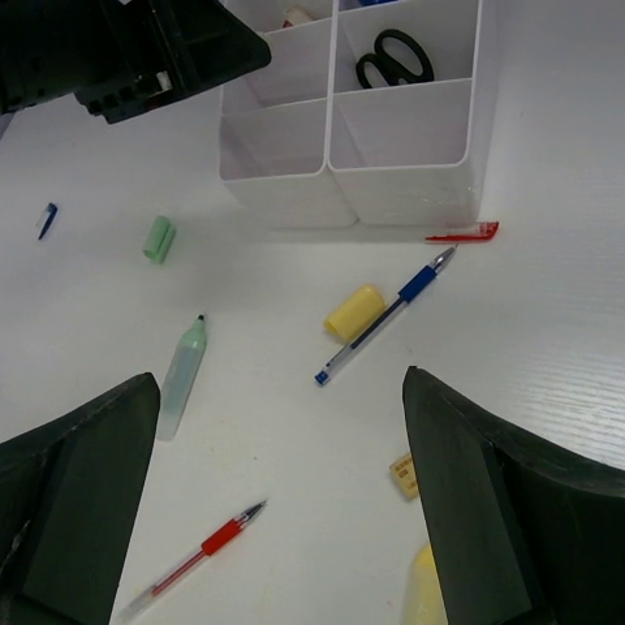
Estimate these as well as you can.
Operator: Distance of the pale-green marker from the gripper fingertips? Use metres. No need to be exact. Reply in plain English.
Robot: Estimated at 0.28 m.
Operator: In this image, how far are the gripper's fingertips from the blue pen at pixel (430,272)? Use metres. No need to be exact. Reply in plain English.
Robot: 0.23 m in a straight line.
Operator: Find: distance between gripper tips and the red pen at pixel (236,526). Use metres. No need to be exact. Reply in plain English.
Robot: I'd put it at 0.23 m.
